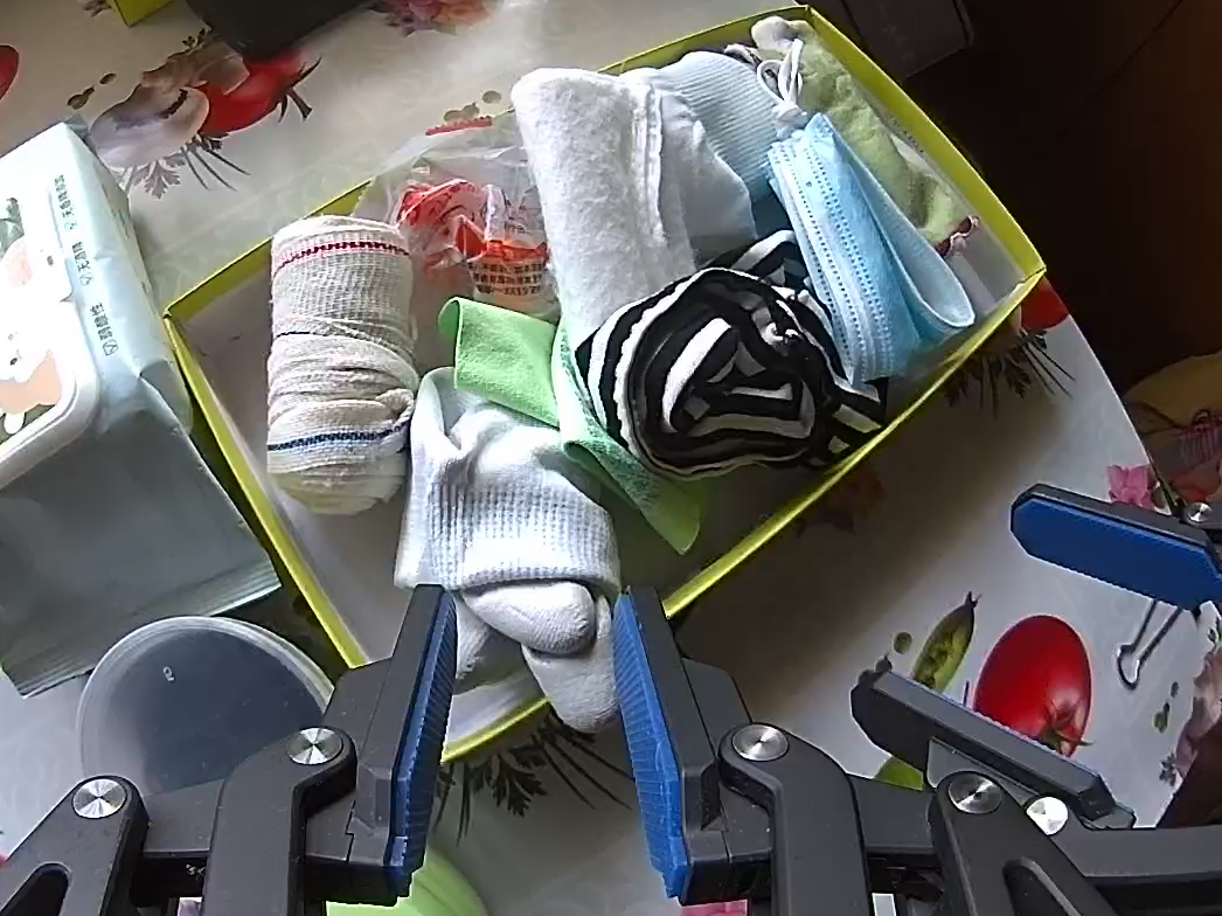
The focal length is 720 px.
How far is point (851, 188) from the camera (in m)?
0.199
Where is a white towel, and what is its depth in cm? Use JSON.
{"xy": [604, 192], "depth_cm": 19.1}
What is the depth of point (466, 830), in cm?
19.2
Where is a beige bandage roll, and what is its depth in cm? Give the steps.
Location: (335, 367)
Endpoints: (342, 216), (342, 515)
Apparent size = 515 − 216 = 299 px
True size ≈ 8.2 cm
Distance from the camera = focal length × true size ÷ apparent size = 720 × 8.2 ÷ 299 = 19.7 cm
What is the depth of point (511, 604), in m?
0.163
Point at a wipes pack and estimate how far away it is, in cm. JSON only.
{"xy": [32, 367], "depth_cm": 15.4}
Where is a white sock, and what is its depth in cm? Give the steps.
Location: (522, 531)
Endpoints: (398, 547), (618, 557)
Apparent size = √((618 − 398)² + (557 − 547)²) = 220 px
True size ≈ 5.5 cm
Distance from the camera = focal length × true size ÷ apparent size = 720 × 5.5 ÷ 220 = 18.0 cm
